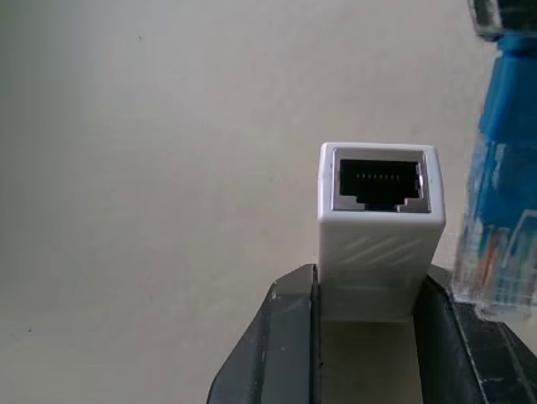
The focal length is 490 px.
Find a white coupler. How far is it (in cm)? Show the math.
Position in the image: (378, 229)
Edge pixels: (319, 232), (442, 232)
Span in the image = 442 - 319 = 123 px
True span: about 1.9 cm
Distance from the camera = focal length * true span / span in the image = 490 * 1.9 / 123 = 7.6 cm
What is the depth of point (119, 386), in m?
0.10
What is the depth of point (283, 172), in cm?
12.3
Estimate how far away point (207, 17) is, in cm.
14.3
